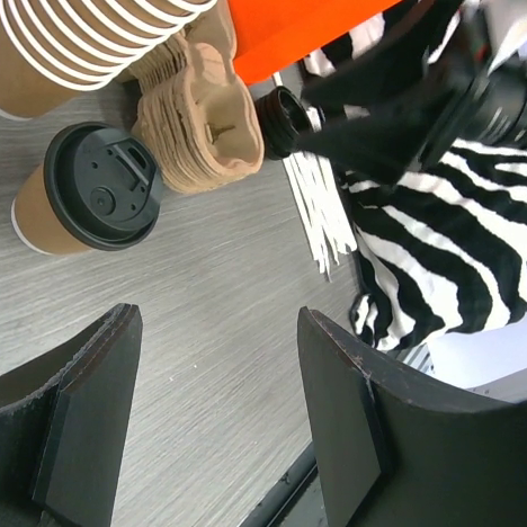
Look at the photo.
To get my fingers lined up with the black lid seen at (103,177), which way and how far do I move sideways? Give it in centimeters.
7.7 cm to the left
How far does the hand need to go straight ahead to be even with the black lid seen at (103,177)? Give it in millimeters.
~144 mm
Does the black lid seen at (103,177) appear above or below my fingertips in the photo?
above
